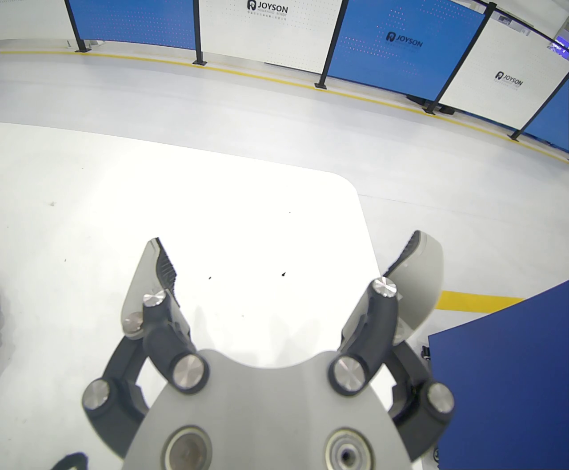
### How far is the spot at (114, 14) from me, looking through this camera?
2.04 m

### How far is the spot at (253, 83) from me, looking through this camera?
2.22 m

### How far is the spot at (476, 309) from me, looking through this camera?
1.04 m

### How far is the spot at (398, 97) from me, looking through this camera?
2.63 m

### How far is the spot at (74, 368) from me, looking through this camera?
0.19 m

